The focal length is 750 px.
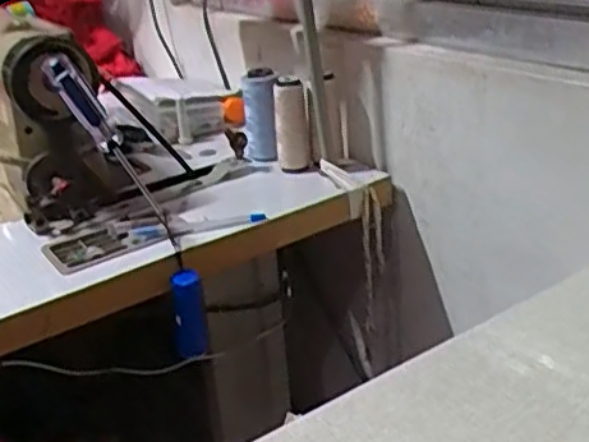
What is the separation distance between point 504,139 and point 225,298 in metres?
0.379

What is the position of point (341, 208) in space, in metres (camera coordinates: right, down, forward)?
(0.056, -0.014, 0.890)

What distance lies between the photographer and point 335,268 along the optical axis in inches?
42.32

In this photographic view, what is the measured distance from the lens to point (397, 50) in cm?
87.5

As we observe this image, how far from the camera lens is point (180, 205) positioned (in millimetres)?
926

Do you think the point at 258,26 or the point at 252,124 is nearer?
the point at 252,124

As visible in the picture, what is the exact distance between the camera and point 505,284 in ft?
2.643

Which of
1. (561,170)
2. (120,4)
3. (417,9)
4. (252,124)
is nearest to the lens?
(561,170)

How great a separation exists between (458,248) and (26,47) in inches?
20.86

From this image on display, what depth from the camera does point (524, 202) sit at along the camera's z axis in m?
0.757

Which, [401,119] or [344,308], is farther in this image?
[344,308]

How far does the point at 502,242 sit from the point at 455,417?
1.075 feet

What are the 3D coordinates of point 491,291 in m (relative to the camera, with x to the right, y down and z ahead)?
(0.218, 0.079, 0.825)

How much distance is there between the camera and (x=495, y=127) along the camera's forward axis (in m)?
0.768

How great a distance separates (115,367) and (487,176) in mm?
460

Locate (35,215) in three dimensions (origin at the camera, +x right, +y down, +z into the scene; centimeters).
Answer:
(-28.9, -0.6, 83.8)

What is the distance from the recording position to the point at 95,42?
152.8 cm

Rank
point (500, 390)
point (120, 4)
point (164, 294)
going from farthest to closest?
point (120, 4) → point (164, 294) → point (500, 390)

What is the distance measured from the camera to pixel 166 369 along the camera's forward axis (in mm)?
903

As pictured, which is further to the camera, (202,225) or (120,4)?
(120,4)

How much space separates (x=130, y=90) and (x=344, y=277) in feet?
1.563

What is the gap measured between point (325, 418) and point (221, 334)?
44.0 centimetres

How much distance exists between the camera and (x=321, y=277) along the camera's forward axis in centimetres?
107.9
